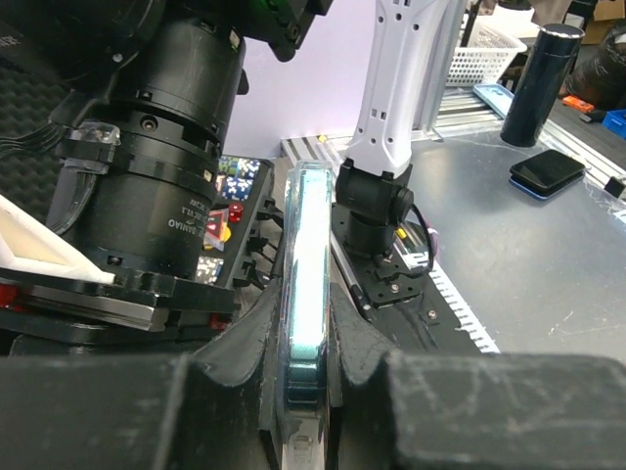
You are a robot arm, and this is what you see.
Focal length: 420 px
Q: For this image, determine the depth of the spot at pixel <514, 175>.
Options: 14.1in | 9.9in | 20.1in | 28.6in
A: 28.6in
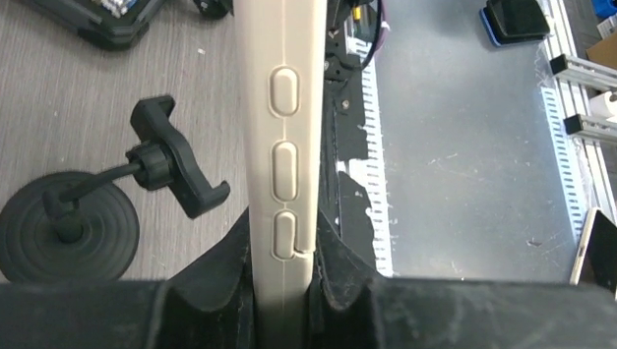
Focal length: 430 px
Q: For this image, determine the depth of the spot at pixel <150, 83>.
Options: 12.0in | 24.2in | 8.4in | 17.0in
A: 17.0in
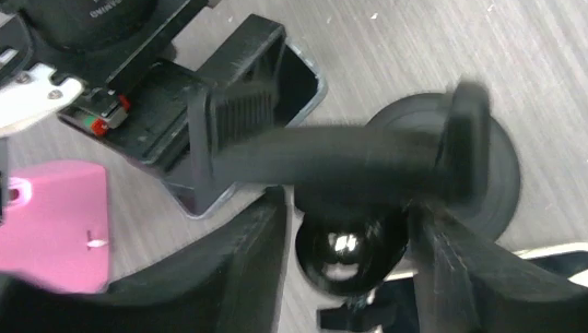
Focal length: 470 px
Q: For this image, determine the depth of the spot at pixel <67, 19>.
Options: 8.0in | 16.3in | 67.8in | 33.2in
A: 8.0in
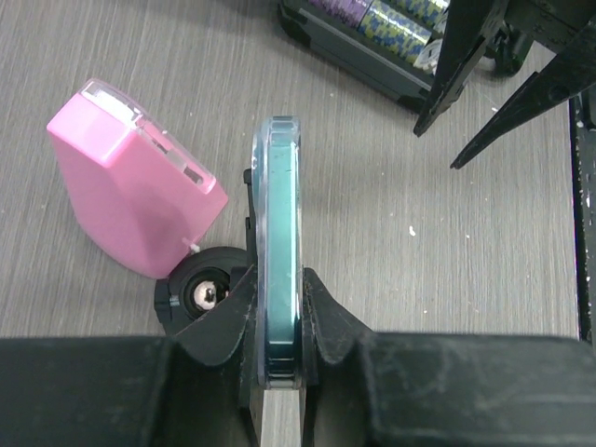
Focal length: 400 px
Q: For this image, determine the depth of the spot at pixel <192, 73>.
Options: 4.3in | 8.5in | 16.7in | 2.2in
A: 16.7in
